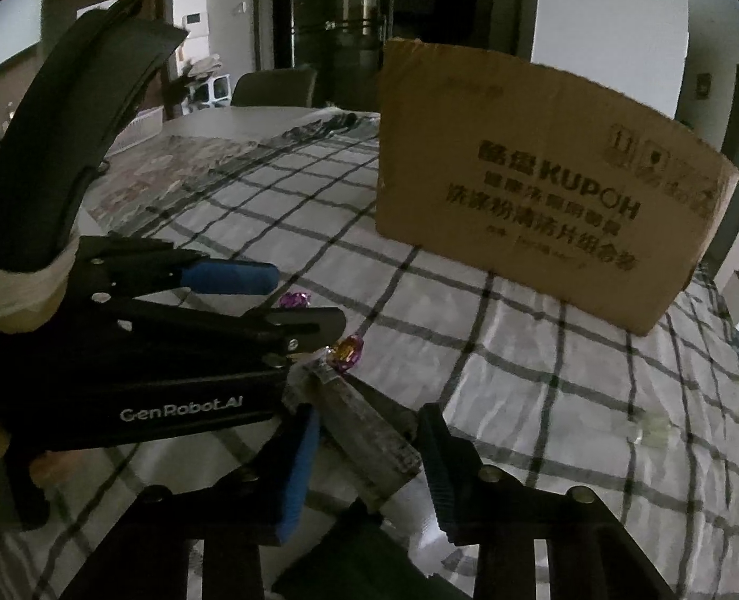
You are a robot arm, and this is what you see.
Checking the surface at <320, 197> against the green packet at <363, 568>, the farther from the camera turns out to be the surface at <320, 197>.
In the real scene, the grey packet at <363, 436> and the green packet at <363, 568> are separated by 0.051 metres, point to point.
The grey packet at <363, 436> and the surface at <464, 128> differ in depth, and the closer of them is the grey packet at <363, 436>.
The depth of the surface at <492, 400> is 0.152 metres.
